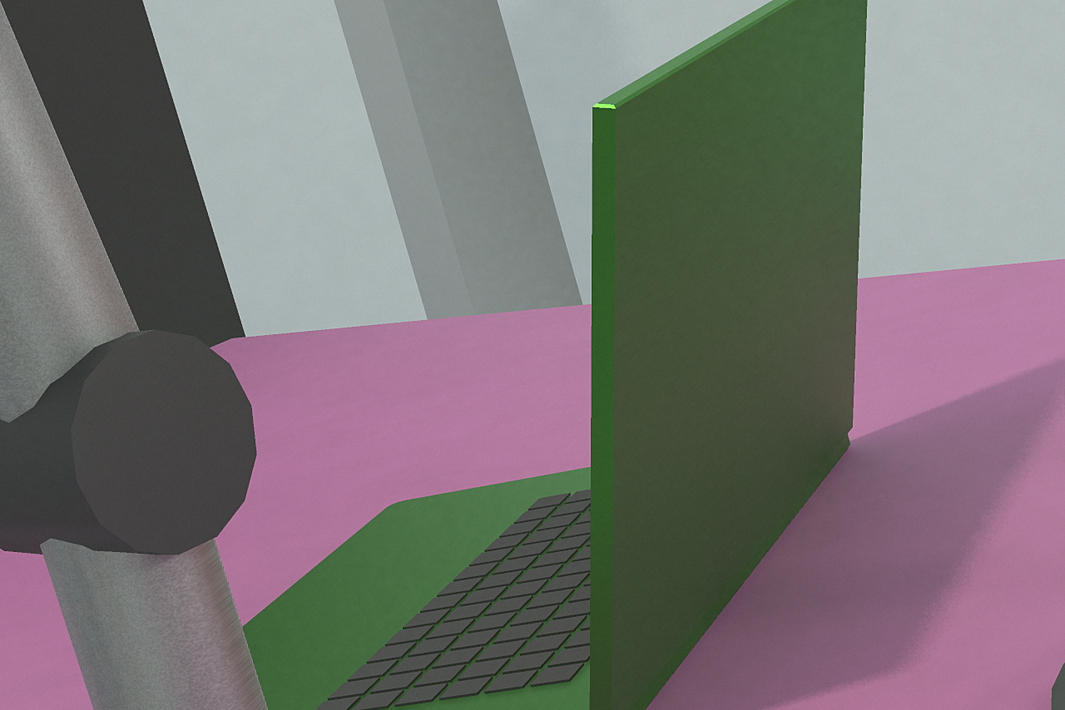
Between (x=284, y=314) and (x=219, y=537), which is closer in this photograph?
(x=219, y=537)

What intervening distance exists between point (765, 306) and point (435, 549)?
233 millimetres

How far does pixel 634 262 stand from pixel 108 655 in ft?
0.711

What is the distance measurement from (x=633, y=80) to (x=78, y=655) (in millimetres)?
3084

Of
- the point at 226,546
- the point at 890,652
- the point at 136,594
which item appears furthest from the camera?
the point at 226,546

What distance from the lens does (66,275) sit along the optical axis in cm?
83.9

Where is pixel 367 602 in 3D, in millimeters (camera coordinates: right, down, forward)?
(-72, 108, 1172)

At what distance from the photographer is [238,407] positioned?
86.8 centimetres

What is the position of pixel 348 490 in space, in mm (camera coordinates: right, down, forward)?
(-100, 73, 1458)

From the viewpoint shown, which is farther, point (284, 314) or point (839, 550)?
point (284, 314)

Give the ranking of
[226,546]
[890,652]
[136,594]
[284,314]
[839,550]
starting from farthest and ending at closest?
1. [284,314]
2. [226,546]
3. [839,550]
4. [890,652]
5. [136,594]

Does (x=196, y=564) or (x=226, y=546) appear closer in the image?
(x=196, y=564)

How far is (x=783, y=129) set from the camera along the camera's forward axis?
42.29 inches

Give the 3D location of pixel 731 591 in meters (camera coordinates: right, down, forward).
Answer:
(0.079, 0.094, 1.066)

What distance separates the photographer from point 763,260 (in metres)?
1.064

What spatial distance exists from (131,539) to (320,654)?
0.937ft

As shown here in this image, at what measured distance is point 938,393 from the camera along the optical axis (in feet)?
4.268

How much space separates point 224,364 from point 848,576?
0.306 m

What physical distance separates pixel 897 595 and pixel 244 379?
953 mm

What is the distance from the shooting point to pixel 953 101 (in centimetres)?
380.3

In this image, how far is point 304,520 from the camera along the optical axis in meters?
1.417

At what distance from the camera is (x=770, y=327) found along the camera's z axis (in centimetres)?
108.5

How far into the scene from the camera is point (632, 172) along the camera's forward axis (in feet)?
2.919
